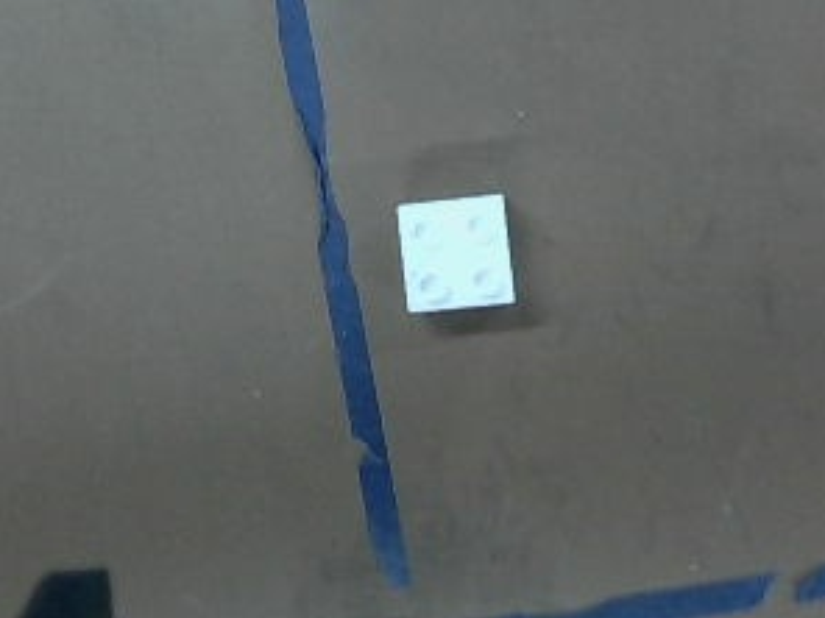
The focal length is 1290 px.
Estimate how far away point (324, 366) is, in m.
0.40
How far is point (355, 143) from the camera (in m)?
0.40
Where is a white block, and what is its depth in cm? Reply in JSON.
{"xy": [450, 240], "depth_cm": 37.8}
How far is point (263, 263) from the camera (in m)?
0.41
